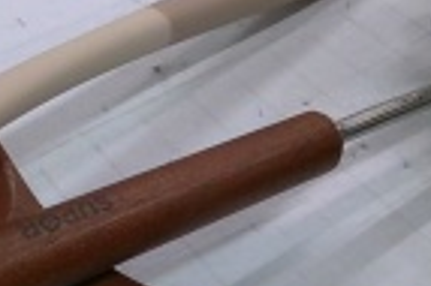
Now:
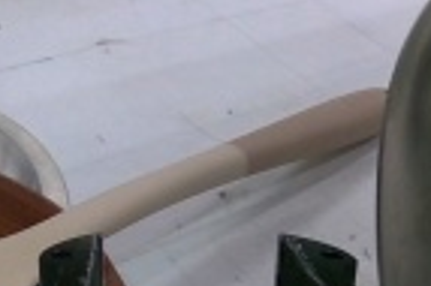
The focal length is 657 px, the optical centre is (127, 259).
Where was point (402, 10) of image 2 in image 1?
out of view
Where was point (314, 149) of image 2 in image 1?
[258, 4]
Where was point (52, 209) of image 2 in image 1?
out of view
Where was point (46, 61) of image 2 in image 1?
out of view
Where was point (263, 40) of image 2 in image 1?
out of view
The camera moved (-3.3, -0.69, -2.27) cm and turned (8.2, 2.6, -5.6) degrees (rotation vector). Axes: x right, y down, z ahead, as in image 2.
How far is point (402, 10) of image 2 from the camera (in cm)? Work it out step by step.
Same point in image 1: out of view, so can't triangulate
Depth by eye ≈ 39.8 cm
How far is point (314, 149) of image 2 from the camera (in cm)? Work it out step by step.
Same point in image 1: (258, 4)
Lens distortion: small
With the camera's turn undone = (258, 4) rotated by (-8.2, -2.6, 5.6) degrees = (241, 120)
Parallax in x = 241 - 314 = -73 px
Pixels from centre = 241 - 127 = 114 px
Depth = (focal length · move right - pixels from centre · move ahead) / parallax = (657 · (-3.3) - 114 · (-2.27)) / (-73) = (-2168.1 - (-258.78)) / (-73) = -1909.32 / (-73) = 26.2 cm
